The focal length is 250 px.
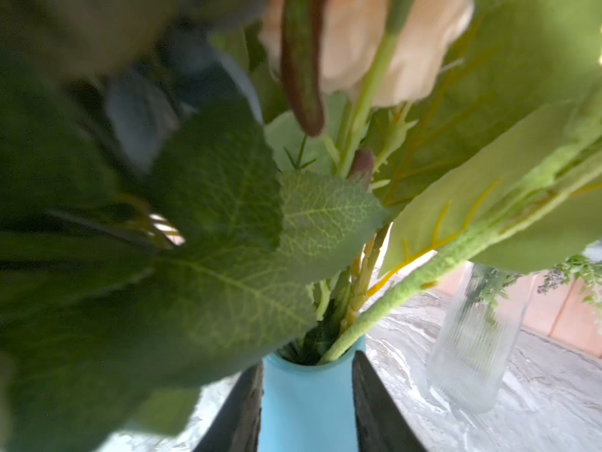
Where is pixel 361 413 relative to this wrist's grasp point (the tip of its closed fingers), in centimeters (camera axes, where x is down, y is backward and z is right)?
(0.6, 1.5, 1.9)

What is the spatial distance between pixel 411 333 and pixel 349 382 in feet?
1.13

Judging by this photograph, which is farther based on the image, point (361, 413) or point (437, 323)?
point (437, 323)

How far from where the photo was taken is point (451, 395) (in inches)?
13.40

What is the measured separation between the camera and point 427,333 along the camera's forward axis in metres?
0.43

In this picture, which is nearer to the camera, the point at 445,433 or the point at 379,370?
the point at 445,433

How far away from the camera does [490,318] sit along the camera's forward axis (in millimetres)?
290

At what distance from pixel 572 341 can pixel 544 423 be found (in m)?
0.21

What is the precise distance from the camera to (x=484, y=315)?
0.30m

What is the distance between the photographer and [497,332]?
0.941ft

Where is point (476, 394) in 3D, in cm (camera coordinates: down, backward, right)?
(19.8, -31.6, 22.3)

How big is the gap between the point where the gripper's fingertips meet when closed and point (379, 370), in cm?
33.8

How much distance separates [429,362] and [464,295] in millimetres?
124

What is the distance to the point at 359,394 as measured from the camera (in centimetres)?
8.0

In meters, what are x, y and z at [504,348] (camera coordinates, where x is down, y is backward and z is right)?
(0.131, -0.287, 0.234)

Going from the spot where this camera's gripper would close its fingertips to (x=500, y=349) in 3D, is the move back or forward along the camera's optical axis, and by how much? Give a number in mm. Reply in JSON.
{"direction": "forward", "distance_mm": 193}

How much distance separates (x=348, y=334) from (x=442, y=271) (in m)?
0.06

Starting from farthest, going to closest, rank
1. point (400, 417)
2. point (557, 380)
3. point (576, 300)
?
point (576, 300), point (557, 380), point (400, 417)

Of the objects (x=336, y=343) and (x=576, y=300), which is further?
(x=576, y=300)

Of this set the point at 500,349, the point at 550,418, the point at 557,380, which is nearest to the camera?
the point at 500,349

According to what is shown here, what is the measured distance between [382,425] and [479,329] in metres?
0.32

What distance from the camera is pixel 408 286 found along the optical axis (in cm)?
9.4

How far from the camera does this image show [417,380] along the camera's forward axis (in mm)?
360

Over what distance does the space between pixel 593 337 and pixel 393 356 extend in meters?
0.34

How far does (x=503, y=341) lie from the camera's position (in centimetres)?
28.5

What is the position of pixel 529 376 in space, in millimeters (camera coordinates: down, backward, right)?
(206, -366, 336)
